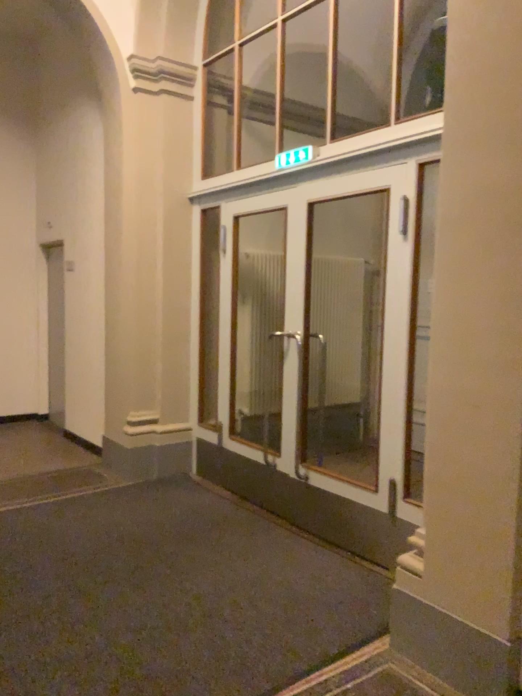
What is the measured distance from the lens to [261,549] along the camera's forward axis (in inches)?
134

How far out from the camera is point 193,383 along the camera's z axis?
4781 millimetres

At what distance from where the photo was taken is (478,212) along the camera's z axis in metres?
2.09

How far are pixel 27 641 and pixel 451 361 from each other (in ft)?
6.82

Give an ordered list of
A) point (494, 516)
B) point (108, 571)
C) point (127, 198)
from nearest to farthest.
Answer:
point (494, 516) < point (108, 571) < point (127, 198)

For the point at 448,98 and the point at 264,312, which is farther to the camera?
the point at 264,312

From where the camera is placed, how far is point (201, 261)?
186 inches

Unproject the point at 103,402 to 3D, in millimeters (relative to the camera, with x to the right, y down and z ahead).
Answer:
(-1301, 515, 4844)

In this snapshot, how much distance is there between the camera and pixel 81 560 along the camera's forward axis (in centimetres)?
319

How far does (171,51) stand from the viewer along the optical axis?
4.54 m

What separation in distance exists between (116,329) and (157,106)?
178cm

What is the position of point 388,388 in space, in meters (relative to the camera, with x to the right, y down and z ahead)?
(0.69, 0.26, 3.10)

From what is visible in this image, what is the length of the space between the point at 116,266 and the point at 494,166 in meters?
3.34

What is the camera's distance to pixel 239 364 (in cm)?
442

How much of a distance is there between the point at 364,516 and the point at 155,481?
1896 mm

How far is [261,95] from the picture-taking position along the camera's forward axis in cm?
402

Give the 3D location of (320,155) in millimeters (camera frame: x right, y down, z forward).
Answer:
(362, -1103, 3469)

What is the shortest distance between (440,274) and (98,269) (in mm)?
3298

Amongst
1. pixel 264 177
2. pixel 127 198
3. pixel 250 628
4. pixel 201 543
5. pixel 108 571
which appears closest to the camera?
pixel 250 628

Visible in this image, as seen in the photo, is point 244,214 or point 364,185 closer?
point 364,185

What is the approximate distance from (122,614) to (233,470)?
1.79 metres

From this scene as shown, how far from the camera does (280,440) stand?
3896mm
